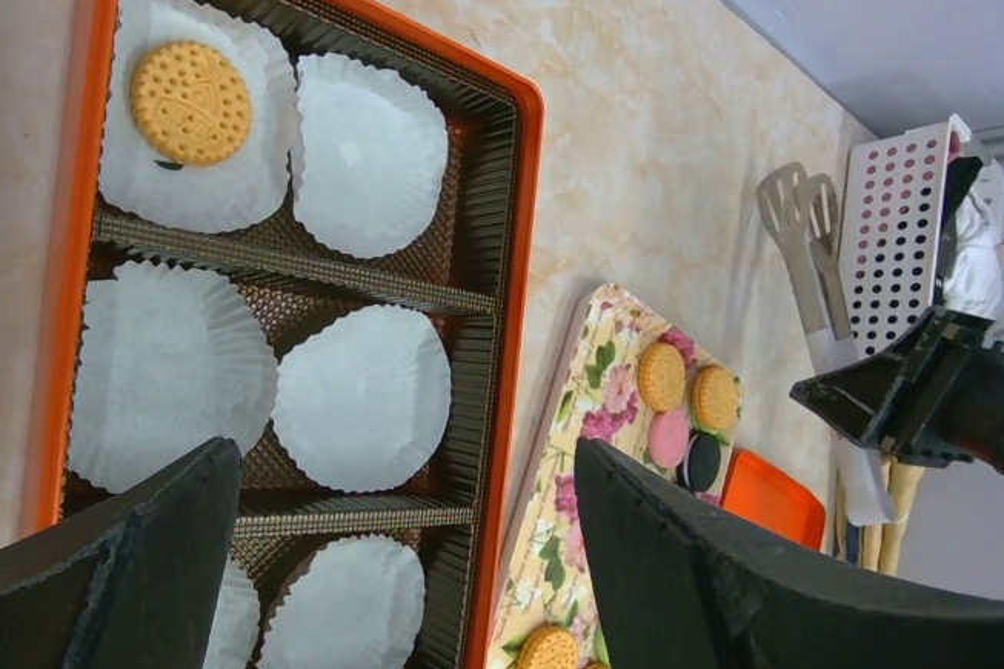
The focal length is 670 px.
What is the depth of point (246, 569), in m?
0.288
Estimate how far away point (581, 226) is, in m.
0.435
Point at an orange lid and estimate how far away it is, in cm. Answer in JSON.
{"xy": [766, 497], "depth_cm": 60.6}
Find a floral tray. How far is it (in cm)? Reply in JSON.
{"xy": [598, 406], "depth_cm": 44.9}
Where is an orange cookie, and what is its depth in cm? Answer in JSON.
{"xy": [663, 376], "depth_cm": 47.3}
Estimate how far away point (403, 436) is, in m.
0.342
